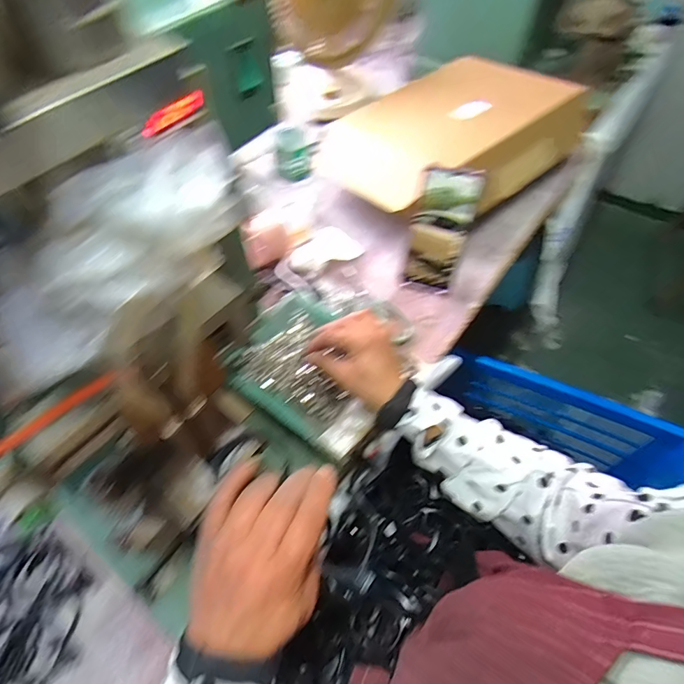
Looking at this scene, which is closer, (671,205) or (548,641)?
(548,641)

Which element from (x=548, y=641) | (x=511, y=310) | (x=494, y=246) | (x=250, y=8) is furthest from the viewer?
(x=511, y=310)

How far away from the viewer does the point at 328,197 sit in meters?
0.728

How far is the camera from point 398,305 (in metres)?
0.637

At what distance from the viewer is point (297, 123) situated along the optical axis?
0.981m

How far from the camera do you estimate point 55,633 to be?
1.223 ft

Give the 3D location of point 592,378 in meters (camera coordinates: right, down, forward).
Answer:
(0.892, 0.135, 1.556)

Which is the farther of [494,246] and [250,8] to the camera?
[494,246]

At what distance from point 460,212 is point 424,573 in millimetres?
459

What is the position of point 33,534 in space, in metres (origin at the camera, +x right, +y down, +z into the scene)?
(-0.306, 0.191, 0.398)

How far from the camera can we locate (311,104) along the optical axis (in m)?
0.956

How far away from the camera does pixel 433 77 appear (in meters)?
0.971

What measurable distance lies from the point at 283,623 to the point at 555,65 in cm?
129.6

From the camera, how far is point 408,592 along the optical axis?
44.9cm

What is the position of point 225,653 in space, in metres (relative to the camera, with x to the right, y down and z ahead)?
(-0.069, 0.185, 0.240)

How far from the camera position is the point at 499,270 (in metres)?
0.691

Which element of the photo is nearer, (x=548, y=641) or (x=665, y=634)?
(x=665, y=634)

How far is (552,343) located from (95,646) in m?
1.558

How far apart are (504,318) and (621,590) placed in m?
1.405

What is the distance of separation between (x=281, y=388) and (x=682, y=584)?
0.360 meters

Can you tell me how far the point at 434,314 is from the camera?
0.625m

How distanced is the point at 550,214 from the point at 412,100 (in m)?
0.435

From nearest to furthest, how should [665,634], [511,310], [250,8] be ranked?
1. [665,634]
2. [250,8]
3. [511,310]
